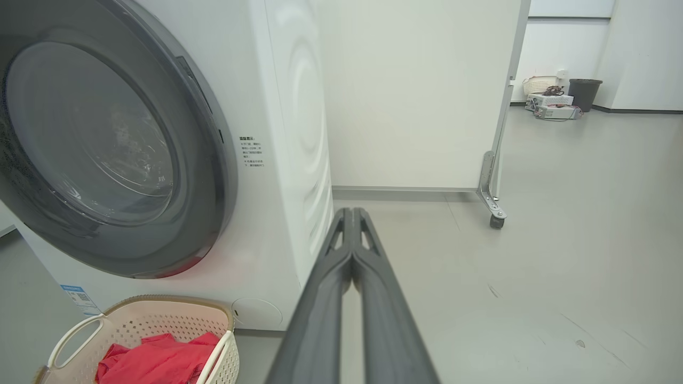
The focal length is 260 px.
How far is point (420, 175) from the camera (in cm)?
102.9
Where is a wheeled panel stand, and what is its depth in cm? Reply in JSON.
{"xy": [499, 215], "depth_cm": 87.0}
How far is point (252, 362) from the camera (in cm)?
56.6
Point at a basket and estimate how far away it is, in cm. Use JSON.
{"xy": [537, 84], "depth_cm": 278.5}
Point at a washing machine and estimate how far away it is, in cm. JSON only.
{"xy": [231, 192], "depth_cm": 39.2}
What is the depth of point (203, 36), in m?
0.31
